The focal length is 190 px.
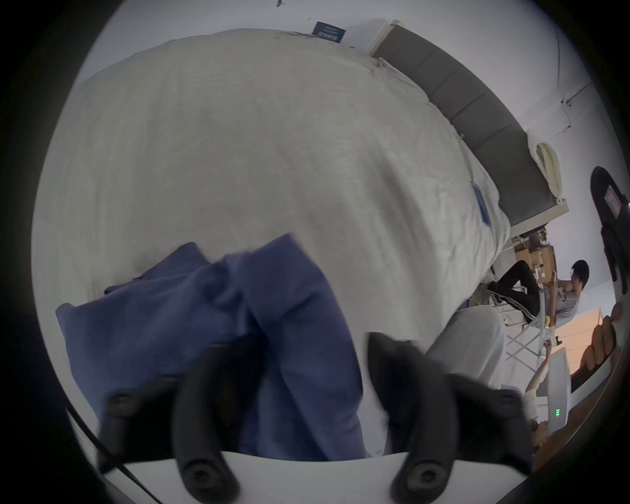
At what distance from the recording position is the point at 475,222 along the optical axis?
0.37 metres

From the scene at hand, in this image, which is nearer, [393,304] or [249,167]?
[249,167]

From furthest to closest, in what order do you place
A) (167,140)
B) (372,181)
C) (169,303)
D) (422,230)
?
(422,230) > (372,181) > (167,140) > (169,303)

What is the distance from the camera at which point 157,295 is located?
0.374 ft

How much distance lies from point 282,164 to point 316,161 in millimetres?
45

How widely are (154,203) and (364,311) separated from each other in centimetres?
24.0

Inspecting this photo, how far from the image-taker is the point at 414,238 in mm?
249

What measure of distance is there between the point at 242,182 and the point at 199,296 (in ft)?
0.38

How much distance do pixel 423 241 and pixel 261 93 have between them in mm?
343

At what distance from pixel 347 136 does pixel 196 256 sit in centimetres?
26.3

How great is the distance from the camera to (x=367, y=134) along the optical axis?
273 millimetres

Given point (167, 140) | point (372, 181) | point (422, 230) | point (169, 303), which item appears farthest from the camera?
point (422, 230)

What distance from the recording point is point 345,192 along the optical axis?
0.22 meters

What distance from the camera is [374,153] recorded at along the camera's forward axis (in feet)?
0.87

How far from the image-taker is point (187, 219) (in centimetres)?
13.9

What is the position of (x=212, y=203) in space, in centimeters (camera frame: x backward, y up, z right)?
(-15.2, 4.6, -9.5)

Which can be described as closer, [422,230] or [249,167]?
[249,167]

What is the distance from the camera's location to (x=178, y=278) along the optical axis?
5.01 inches

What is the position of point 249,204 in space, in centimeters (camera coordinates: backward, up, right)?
(-16.6, 4.5, -6.3)

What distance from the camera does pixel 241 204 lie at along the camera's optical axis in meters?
0.16

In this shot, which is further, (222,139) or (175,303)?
(222,139)

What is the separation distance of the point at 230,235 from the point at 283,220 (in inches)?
2.07

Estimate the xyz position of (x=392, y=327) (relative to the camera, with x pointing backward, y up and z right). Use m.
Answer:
(-0.200, -0.090, 0.093)
